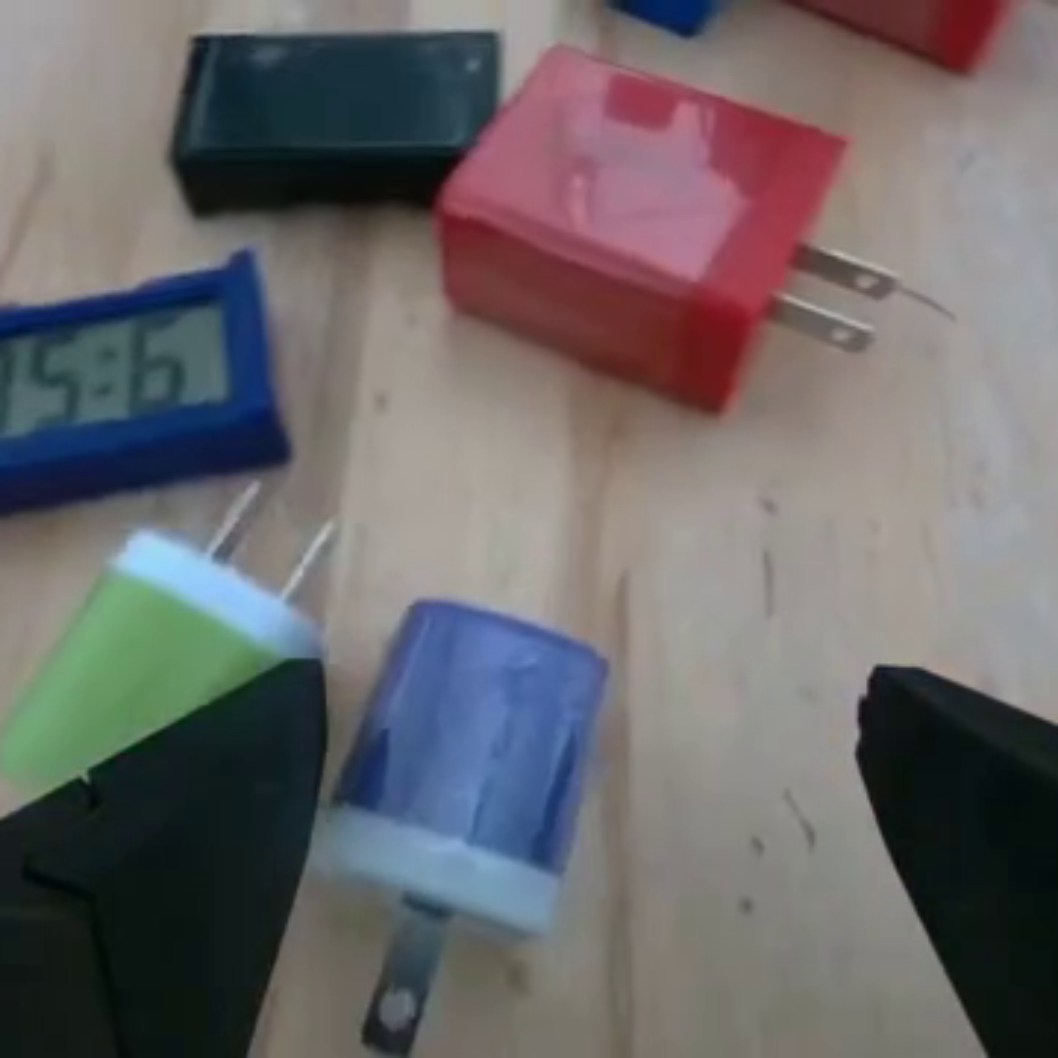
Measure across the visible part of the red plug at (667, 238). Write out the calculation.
Actual size ≈ 4.8 cm
Edge pixels: (621, 374), (716, 99)
Size in pixels = √((716 − 621)² + (374 − 99)²) = 291 px
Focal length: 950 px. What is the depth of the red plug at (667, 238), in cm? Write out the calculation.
Depth = focal length × actual size ÷ size in pixels = 950 × 4.8 ÷ 291 = 15.7 cm
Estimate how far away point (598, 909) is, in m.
0.123
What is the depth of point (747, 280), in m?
0.142
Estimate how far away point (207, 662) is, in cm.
11.2
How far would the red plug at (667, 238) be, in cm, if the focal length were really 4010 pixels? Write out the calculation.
Depth = focal length × actual size ÷ size in pixels = 4010 × 4.8 ÷ 291 = 66.1 cm
